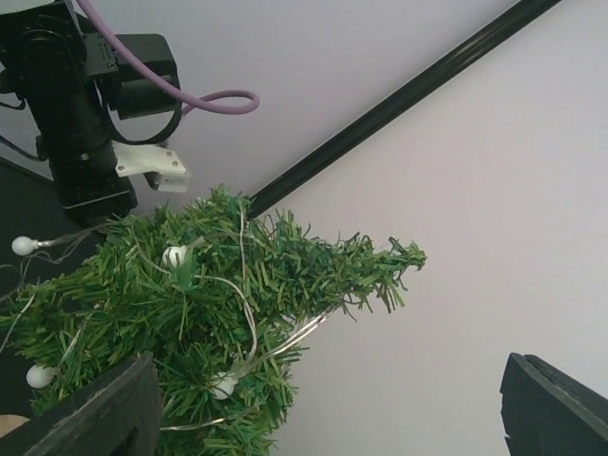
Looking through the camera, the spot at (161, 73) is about 39.5 cm away.
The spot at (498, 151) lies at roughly 68.3 cm from the camera.
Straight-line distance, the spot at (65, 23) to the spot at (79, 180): 15.6 cm.
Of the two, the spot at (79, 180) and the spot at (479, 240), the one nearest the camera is the spot at (79, 180).
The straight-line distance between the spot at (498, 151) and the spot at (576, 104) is 12.6 cm.
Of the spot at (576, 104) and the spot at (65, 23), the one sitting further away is the spot at (576, 104).
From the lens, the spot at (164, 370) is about 25.7 cm away.
